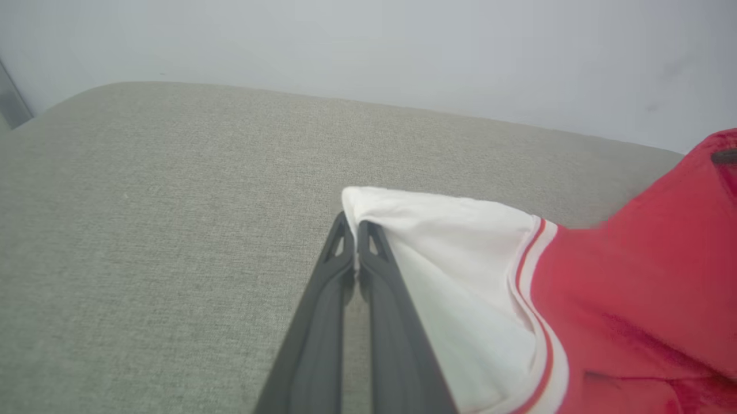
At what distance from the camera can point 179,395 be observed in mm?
139

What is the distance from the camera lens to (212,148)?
280 millimetres

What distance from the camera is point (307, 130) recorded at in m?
0.33

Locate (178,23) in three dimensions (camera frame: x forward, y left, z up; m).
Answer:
(0.511, 0.358, 0.325)

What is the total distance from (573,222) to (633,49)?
1.859 ft

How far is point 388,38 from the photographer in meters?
0.54

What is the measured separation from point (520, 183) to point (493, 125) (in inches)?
6.21

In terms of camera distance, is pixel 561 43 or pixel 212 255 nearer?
pixel 212 255

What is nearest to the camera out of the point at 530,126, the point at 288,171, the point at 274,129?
the point at 288,171

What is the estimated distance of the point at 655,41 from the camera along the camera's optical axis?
551mm

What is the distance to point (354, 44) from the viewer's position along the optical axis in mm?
542

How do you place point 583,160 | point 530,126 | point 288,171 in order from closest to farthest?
point 288,171
point 583,160
point 530,126

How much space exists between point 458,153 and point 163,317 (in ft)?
1.04

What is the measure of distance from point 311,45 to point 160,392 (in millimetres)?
565

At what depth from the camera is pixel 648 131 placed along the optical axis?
70.0cm

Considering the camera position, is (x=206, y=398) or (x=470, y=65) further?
(x=470, y=65)

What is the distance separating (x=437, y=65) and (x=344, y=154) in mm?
390

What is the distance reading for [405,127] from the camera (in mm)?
375

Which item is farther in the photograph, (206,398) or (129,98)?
(129,98)

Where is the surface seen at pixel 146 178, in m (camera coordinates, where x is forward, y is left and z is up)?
(0.237, 0.192, 0.016)

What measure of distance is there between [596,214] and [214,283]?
359mm

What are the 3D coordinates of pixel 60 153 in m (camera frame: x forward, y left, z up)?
(0.252, 0.294, 0.041)

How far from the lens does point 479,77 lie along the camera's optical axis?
59.5 centimetres
